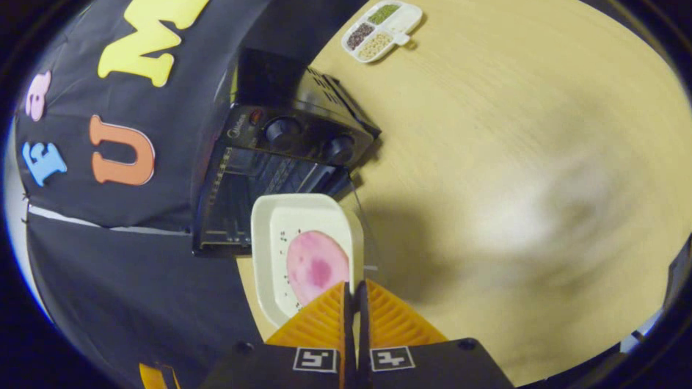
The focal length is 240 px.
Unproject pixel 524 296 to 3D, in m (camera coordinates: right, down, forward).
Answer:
(0.171, 0.113, 0.155)

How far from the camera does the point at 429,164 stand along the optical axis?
0.254 m

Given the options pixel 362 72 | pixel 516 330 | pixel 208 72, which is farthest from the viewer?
pixel 208 72

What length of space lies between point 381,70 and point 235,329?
4.474 ft

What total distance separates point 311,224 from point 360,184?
0.165m

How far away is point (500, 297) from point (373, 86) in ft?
1.184

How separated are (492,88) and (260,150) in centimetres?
26.2

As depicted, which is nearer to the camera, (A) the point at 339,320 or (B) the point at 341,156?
(A) the point at 339,320

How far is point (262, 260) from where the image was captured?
229 mm

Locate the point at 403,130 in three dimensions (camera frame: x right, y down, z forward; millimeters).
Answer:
(73, -93, 283)

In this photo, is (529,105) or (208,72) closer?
(529,105)

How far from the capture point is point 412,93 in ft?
0.891

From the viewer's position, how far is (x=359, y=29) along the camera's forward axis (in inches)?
13.25

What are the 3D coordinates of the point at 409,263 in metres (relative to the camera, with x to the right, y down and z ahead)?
(0.076, 0.096, 0.266)

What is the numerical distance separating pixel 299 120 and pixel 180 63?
1.833 ft

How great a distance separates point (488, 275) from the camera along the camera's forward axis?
0.190 meters

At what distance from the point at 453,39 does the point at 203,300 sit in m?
1.261

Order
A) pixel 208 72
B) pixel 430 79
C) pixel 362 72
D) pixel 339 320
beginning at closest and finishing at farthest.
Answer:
pixel 339 320, pixel 430 79, pixel 362 72, pixel 208 72

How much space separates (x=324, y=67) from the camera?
1.432ft

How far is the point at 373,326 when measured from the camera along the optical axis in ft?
0.302

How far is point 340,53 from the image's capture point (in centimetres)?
40.1

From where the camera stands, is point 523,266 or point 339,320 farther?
point 523,266

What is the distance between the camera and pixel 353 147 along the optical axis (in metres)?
0.266
